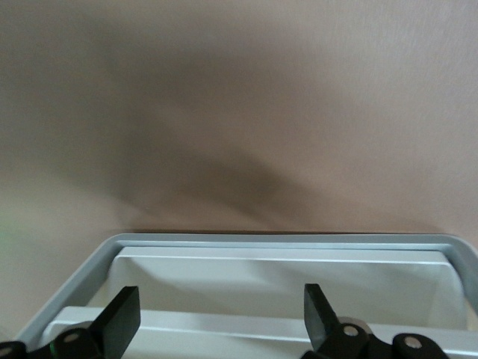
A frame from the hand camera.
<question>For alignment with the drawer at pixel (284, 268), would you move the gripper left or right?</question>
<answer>right</answer>
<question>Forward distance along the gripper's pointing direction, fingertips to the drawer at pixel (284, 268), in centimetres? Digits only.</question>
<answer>5.2</answer>
